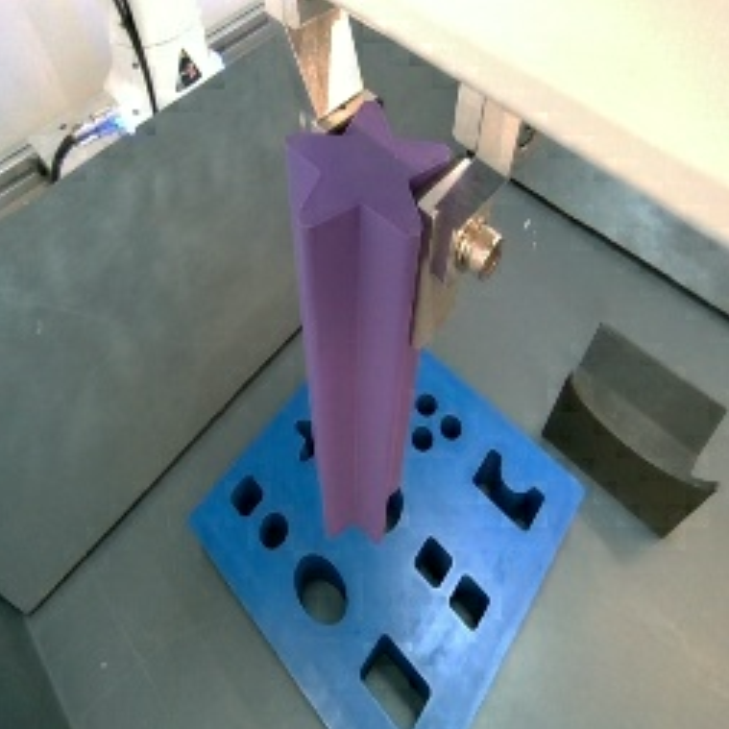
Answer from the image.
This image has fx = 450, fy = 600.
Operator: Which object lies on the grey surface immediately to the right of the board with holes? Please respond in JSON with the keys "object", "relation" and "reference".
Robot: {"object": "dark block with a curved recess", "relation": "next to", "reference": "blue board with holes"}
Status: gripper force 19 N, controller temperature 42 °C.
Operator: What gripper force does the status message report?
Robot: 19 N
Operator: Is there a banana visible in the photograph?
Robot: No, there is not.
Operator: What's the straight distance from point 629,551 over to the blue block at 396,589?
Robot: 21.6 cm.
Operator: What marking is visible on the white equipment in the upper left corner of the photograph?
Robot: A dark triangular marking
